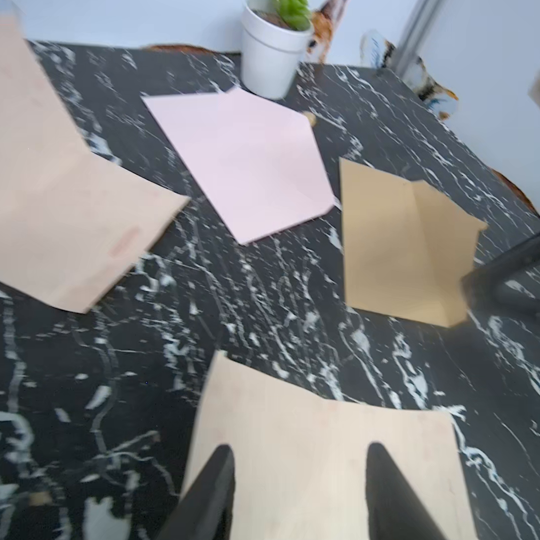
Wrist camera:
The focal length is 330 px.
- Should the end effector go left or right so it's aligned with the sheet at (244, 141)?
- Left.
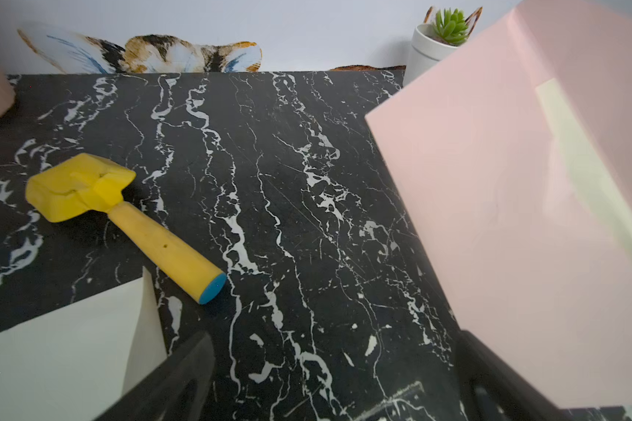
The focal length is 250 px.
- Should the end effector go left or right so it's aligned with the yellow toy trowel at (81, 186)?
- Left.
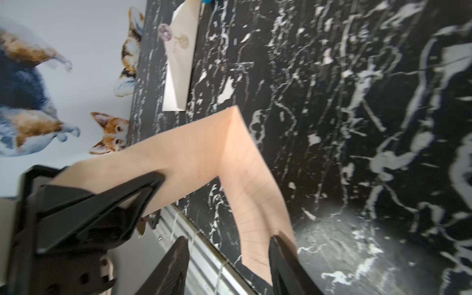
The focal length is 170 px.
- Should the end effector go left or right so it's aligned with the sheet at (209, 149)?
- Left.
